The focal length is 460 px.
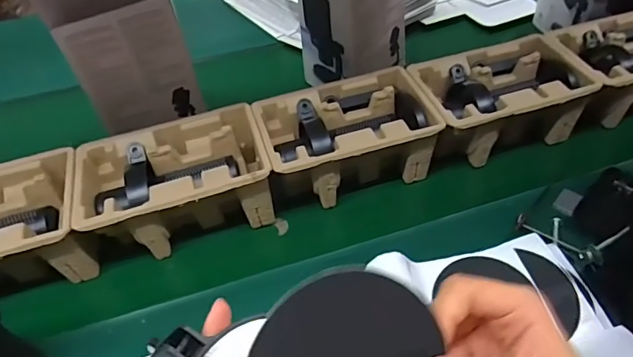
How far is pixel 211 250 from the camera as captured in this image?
629 mm

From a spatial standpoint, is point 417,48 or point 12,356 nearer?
point 12,356

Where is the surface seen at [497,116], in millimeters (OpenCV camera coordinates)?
(232, -79, 585)

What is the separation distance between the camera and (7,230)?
1.707 feet

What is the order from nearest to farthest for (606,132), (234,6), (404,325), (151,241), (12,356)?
(404,325) < (12,356) < (151,241) < (606,132) < (234,6)

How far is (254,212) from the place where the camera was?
0.596 metres

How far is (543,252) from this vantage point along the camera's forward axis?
434 mm

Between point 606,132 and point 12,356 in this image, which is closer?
point 12,356

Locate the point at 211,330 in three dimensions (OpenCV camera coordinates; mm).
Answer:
(-55, 81, 248)

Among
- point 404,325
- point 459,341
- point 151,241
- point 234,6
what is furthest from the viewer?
point 234,6

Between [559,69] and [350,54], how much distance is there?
0.987ft

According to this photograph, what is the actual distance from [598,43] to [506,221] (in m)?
0.337

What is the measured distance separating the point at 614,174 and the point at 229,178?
1.623 ft

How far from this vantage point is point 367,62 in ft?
2.423

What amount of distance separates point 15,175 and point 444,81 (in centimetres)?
58.1

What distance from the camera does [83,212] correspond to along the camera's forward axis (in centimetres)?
52.7

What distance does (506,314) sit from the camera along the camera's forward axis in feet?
0.740

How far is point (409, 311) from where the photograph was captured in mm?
210

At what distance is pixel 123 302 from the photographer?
0.614 meters

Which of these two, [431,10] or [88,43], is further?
[431,10]

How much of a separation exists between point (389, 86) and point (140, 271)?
1.354 ft

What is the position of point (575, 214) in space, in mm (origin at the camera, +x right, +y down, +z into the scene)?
(325, 45, 570)

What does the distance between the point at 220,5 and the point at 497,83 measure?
0.660 metres
